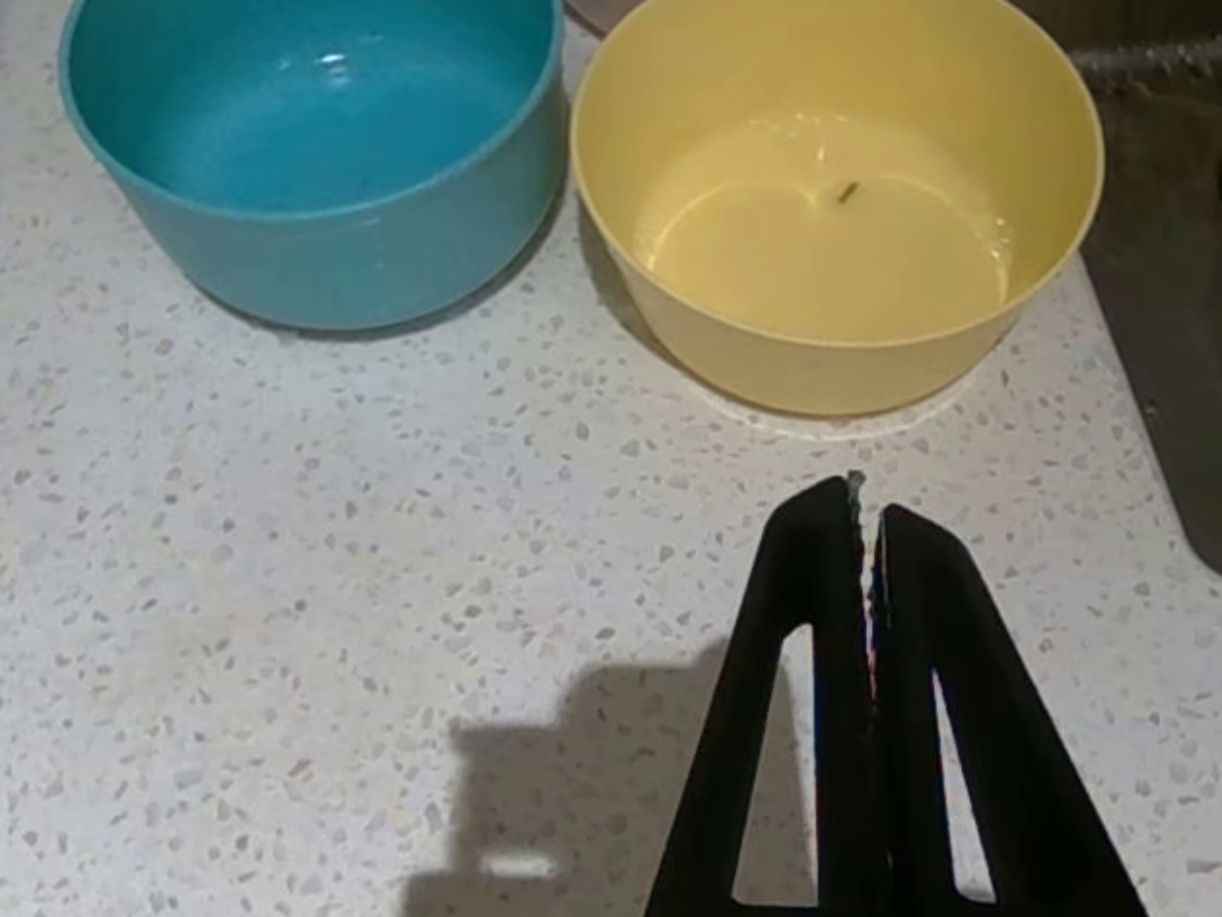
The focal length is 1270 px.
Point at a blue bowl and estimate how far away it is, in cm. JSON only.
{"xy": [315, 26], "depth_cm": 33.8}
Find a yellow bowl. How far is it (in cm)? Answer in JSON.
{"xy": [834, 117], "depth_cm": 34.3}
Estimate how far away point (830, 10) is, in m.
0.325
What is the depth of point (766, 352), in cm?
28.0
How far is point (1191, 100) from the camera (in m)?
0.363
